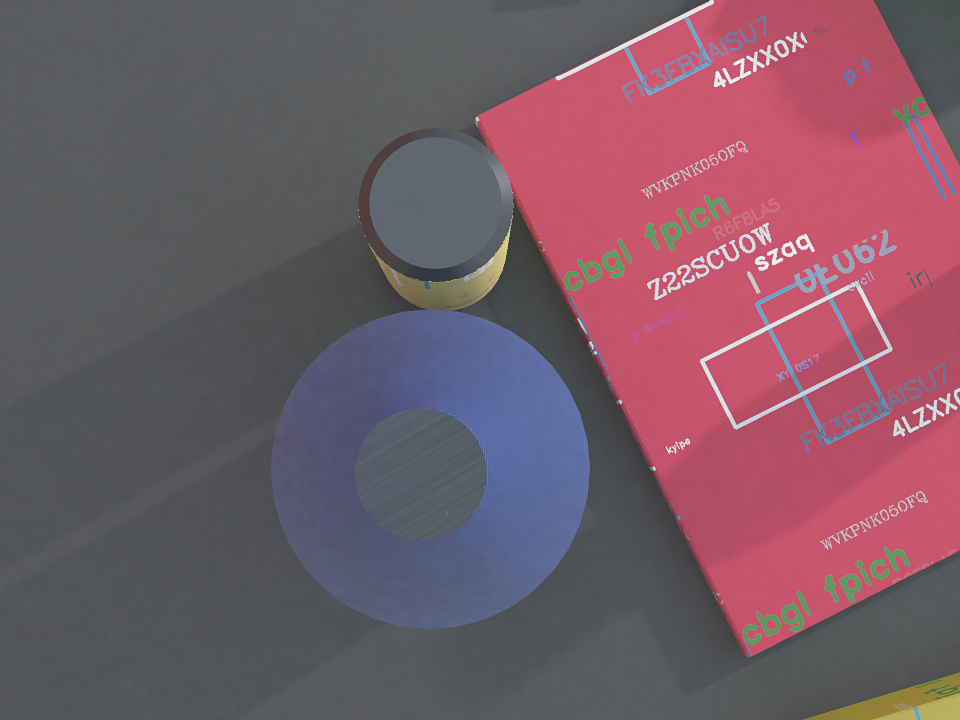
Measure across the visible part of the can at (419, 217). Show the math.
Actual size ≈ 5.2 cm
Endpoints: (359, 211), (510, 226)
Apparent size = √((510 − 359)² + (226 − 211)²) = 152 px
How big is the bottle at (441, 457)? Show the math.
Actual size ≈ 8.6 cm
Endpoints: (318, 581), (542, 356)
Apparent size = √((542 − 318)² + (581 − 356)²) = 317 px
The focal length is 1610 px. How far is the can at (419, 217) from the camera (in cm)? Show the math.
Distance = focal length × actual size / apparent size = 1610 × 5.2 / 152 = 55.1 cm
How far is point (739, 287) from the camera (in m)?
0.67
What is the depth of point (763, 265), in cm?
66.7
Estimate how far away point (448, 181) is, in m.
0.55
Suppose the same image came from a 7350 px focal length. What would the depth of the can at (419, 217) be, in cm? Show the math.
Distance = focal length × actual size / apparent size = 7350 × 5.2 / 152 = 251.4 cm
